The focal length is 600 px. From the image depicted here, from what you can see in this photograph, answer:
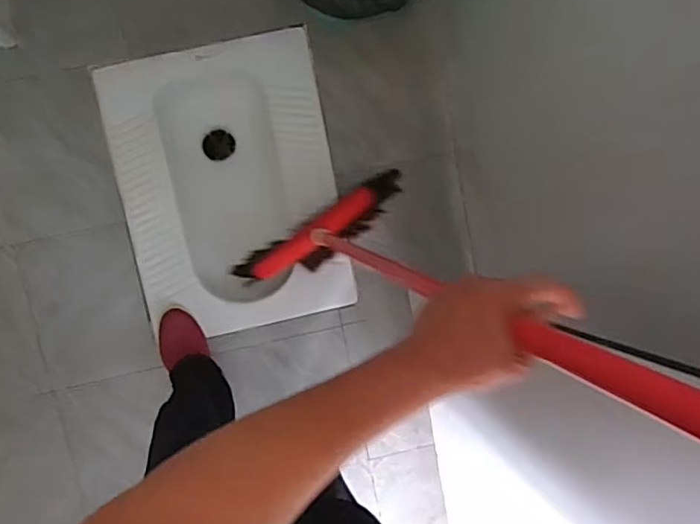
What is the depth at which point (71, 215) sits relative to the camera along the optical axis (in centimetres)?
118.5

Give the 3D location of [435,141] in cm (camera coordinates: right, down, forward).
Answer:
(17.8, -25.5, 130.6)

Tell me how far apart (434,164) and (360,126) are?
0.181 meters

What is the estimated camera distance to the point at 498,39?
1.175 metres

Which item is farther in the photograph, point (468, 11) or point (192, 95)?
point (192, 95)

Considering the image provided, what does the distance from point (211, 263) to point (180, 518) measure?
962 mm

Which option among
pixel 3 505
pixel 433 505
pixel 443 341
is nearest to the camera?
pixel 443 341

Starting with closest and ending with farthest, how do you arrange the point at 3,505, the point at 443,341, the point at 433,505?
1. the point at 443,341
2. the point at 3,505
3. the point at 433,505

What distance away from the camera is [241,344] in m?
1.256

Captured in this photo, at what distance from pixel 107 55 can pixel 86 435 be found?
799 millimetres

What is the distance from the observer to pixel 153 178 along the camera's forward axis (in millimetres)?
1211

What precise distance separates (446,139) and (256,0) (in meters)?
0.487

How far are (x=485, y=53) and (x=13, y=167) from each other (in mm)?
972

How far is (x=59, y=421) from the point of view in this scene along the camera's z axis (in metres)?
1.196

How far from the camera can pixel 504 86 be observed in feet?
3.940

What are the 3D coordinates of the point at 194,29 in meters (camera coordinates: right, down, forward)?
(-0.326, -0.482, 1.238)

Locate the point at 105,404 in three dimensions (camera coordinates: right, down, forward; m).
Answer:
(-0.522, 0.305, 1.214)

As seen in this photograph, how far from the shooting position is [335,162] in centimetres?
129.8

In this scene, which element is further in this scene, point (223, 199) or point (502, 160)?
point (223, 199)

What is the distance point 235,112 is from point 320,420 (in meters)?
1.138

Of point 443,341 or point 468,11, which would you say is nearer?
point 443,341

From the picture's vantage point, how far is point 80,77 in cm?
116.6

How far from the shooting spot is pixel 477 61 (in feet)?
3.954
